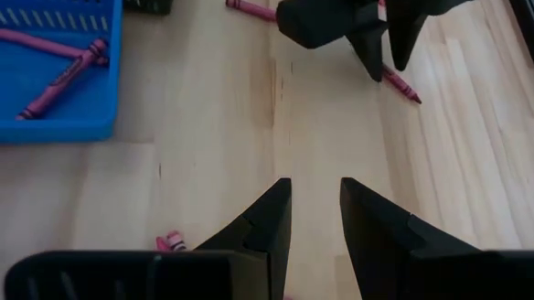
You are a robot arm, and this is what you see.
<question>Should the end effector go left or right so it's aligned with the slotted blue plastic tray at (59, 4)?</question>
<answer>left</answer>
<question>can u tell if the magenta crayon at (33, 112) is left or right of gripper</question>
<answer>left</answer>
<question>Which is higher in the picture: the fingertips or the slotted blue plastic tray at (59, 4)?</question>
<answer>the slotted blue plastic tray at (59, 4)</answer>
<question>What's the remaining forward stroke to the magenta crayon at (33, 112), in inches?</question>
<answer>3.7 in</answer>
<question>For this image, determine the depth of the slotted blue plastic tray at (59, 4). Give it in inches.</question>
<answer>8.2 in</answer>
